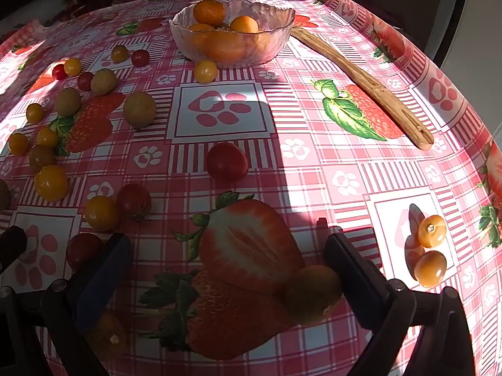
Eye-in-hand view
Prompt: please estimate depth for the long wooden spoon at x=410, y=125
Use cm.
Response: The depth is 15.4 cm.

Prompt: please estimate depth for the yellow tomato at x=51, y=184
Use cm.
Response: The depth is 11.3 cm.

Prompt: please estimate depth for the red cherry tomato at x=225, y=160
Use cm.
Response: The depth is 12.1 cm.

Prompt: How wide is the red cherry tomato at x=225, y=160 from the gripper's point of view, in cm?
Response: roughly 2.2 cm

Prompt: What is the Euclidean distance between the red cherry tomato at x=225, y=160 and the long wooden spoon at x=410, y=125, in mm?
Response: roughly 172 mm

